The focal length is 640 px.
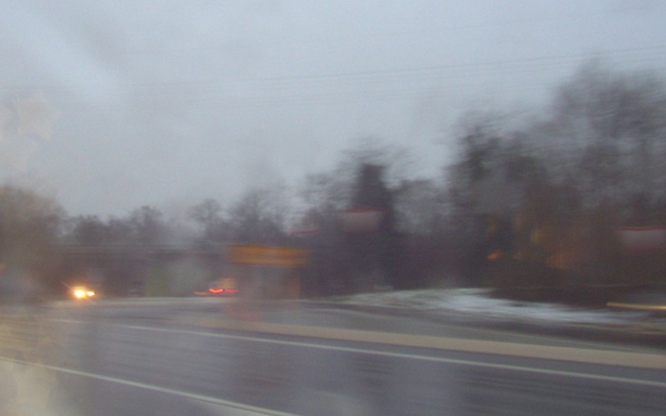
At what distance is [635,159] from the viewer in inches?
740

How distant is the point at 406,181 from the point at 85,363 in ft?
41.1

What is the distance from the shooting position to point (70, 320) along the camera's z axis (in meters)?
20.5

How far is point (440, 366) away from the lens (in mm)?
10121

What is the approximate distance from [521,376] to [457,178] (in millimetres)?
34189

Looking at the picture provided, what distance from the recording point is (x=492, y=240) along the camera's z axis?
40.8 m

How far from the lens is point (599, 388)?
8165 millimetres

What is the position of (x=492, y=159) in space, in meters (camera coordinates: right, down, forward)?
(9.37, -2.74, 40.75)

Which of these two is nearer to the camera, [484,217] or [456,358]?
[456,358]

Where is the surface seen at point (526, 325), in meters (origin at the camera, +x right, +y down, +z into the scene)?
(6.85, 4.16, 24.26)

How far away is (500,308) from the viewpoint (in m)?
29.6

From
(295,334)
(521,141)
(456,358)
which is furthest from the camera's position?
(521,141)

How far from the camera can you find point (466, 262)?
1615 inches

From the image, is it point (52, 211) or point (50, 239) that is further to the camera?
point (50, 239)

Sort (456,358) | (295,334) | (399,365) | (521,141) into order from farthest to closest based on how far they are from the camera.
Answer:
(521,141) → (295,334) → (456,358) → (399,365)

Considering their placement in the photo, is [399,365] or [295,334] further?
[295,334]

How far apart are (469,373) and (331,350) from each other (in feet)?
9.61

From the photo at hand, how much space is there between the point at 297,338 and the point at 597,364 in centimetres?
509

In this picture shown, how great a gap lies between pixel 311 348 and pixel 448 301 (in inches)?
926

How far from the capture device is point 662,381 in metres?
9.00

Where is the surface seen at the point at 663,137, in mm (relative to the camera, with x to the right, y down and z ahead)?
(8509, -1731, 18537)

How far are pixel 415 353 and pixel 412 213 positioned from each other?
230 inches

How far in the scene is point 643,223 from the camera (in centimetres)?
1872
